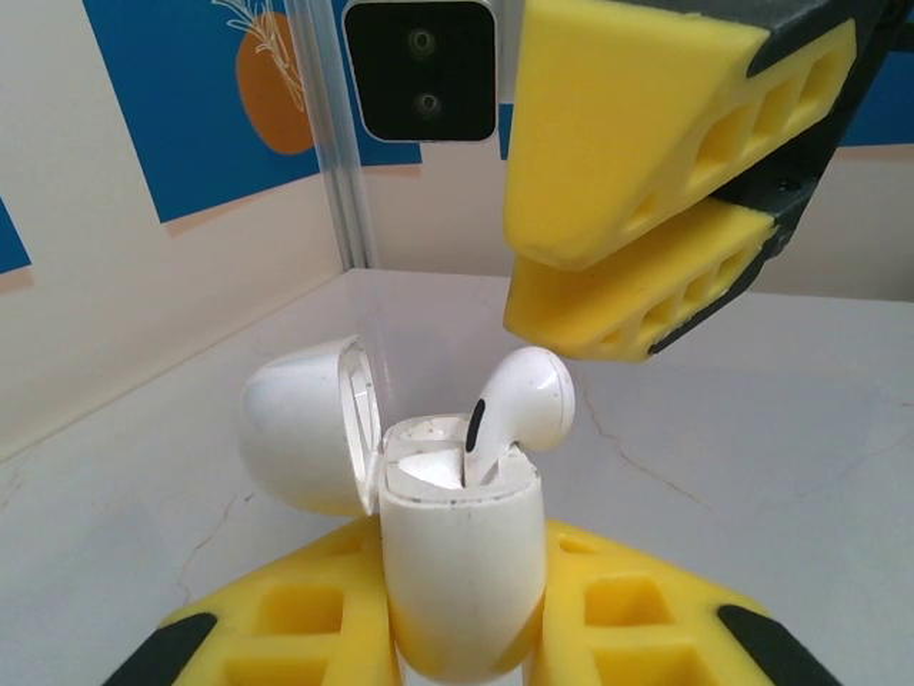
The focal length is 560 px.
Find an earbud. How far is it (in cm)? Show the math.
Pixel: (524, 408)
Edge pixels: (468, 434), (570, 380)
Size in pixels = sqrt((570 - 468)**2 + (434 - 380)**2) = 115 px
Real size ~ 1.7 cm
Distance from the camera = focal length * real size / size in pixels = 560 * 1.7 / 115 = 8.3 cm
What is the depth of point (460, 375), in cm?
47.0
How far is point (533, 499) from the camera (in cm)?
7.0
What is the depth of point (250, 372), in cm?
52.2
